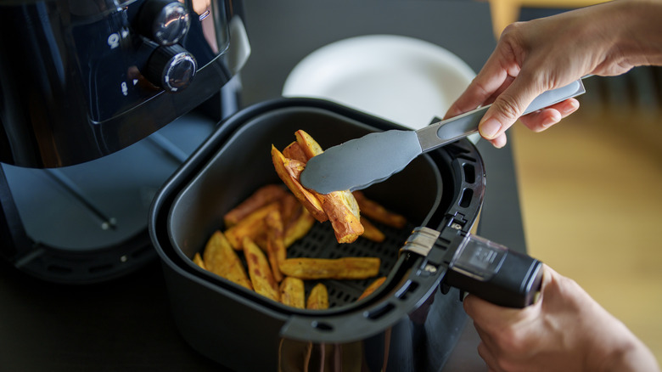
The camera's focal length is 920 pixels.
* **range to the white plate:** 39.4 in
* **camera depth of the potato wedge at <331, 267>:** 30.6 in
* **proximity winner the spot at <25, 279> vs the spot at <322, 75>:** the spot at <25, 279>
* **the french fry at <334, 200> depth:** 28.5 in
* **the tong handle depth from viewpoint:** 29.8 in
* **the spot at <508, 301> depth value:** 25.7 in
